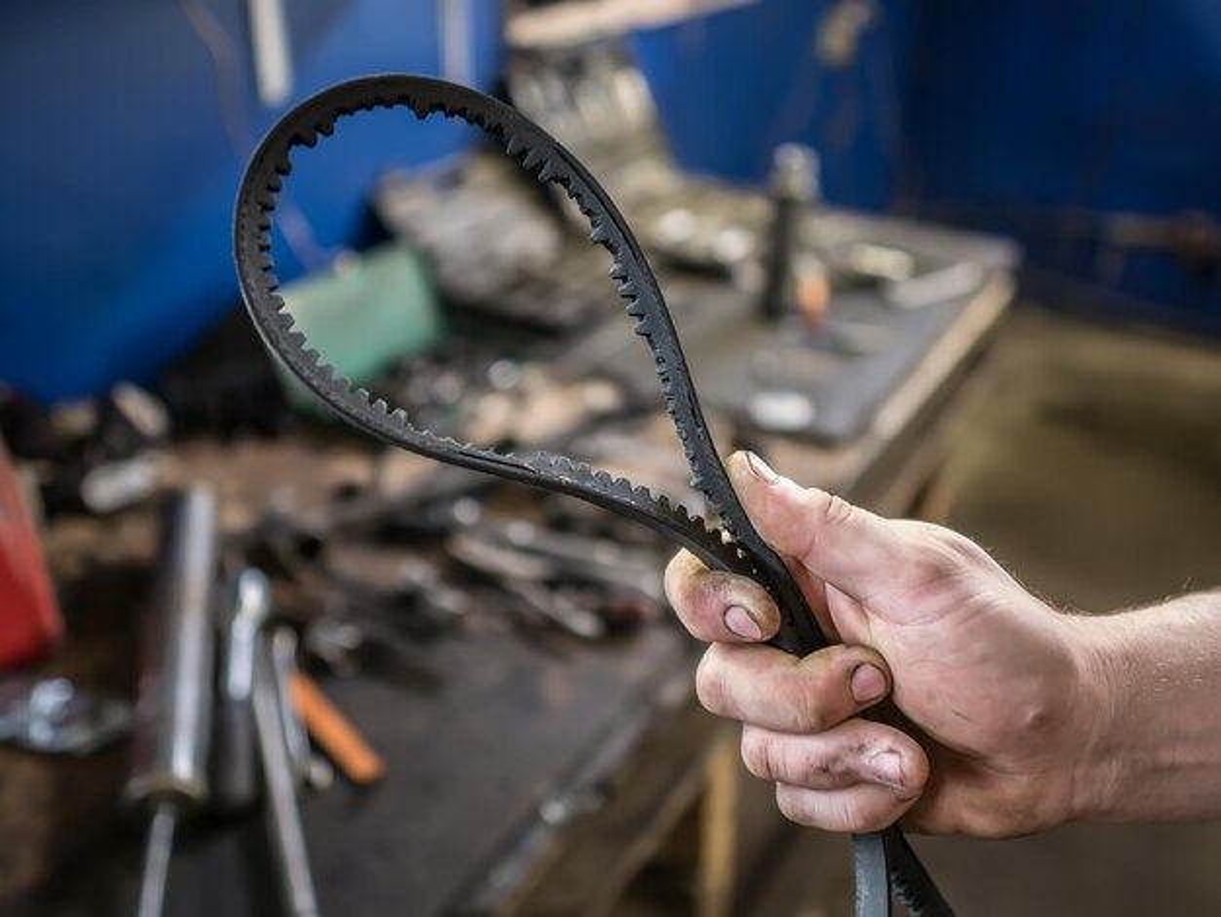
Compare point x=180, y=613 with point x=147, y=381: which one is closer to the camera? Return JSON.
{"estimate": "point x=180, y=613"}
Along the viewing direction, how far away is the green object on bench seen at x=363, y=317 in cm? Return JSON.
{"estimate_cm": 147.8}
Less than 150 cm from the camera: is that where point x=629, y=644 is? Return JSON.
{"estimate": true}
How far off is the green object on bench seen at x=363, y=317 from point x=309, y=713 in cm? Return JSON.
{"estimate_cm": 54.7}
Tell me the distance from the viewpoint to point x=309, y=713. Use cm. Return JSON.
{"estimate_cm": 102.0}
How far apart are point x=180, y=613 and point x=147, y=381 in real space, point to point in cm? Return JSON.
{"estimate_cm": 45.6}
